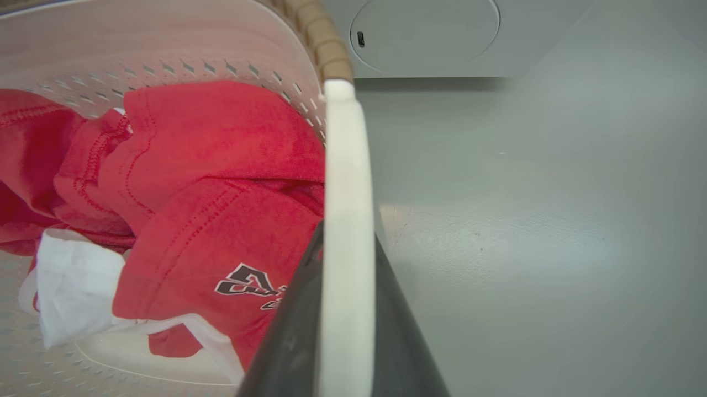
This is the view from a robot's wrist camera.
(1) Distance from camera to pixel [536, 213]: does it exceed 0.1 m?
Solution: Yes.
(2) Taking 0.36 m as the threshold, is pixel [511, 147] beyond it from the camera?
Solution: No.
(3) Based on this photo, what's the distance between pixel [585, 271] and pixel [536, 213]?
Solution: 0.062 m.
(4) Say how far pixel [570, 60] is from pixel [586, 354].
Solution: 0.249 m.
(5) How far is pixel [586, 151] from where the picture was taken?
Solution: 0.226 m.
